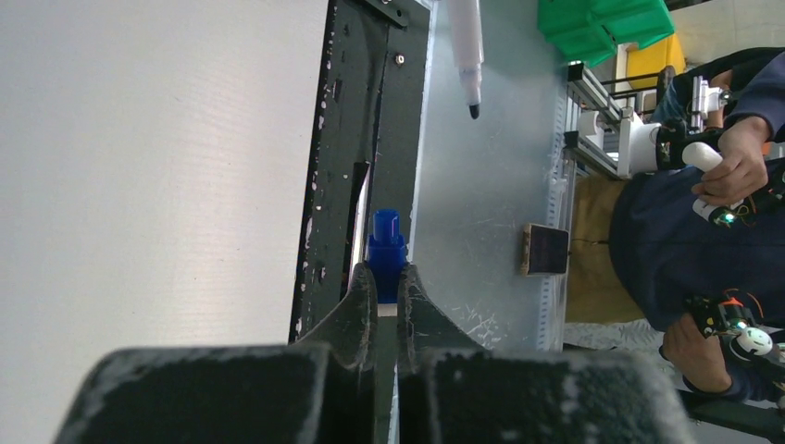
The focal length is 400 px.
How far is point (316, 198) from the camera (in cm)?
31.9
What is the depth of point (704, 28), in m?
3.465
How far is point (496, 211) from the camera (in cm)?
53.1
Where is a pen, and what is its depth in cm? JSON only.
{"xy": [462, 48], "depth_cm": 11.6}
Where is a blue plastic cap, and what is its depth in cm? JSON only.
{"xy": [385, 261], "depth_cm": 13.6}
